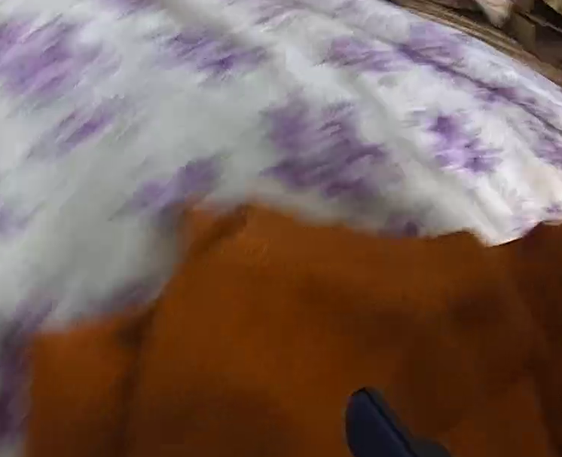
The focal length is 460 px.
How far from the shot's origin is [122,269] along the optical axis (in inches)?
6.39

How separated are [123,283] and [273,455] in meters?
0.081

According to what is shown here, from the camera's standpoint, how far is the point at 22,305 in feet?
0.460

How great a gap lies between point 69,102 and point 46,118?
0.015 metres

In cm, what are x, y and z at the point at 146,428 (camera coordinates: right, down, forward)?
(-3.6, 5.7, 11.9)

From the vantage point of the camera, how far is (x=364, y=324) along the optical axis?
0.160m

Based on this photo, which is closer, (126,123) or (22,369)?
(22,369)

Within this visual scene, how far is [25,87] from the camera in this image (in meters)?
0.189

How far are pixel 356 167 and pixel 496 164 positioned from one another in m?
0.106

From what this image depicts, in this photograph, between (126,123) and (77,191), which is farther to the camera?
(126,123)

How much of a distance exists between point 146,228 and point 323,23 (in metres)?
0.190

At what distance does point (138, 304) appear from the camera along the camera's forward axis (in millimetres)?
155

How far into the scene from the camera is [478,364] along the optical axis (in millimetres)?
164

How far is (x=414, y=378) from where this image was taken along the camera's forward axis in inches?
6.22

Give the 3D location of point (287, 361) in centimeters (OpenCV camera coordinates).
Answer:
(0.3, 4.2, 14.5)

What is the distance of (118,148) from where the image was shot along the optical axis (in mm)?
194

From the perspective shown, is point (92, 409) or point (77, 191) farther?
point (77, 191)

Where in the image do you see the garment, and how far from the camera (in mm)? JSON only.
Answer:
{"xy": [312, 448], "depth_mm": 129}
